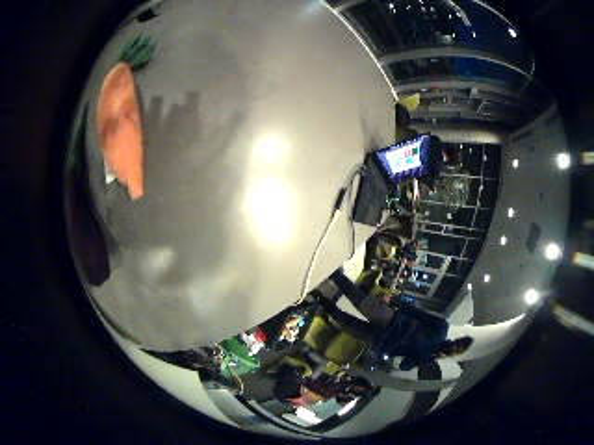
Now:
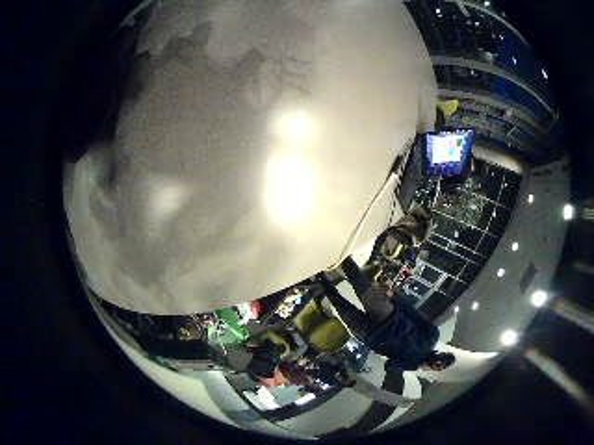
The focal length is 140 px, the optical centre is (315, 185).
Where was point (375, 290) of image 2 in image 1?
[372, 298]
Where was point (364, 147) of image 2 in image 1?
[287, 208]
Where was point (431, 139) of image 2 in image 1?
[384, 156]
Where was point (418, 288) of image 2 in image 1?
[427, 276]
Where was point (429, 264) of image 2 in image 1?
[430, 252]
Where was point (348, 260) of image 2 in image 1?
[337, 275]
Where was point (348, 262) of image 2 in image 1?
[340, 277]
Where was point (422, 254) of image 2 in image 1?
[421, 245]
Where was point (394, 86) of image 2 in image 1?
[317, 127]
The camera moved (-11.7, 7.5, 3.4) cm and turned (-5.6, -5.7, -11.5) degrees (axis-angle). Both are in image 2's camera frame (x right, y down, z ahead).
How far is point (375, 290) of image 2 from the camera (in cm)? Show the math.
Match in image 1: (372, 298)
Lens distortion: too large to triangulate
Estimated depth ≈ 85.3 cm
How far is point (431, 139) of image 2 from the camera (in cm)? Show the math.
Match in image 1: (384, 156)
Lens distortion: too large to triangulate
Estimated depth ≈ 41.9 cm
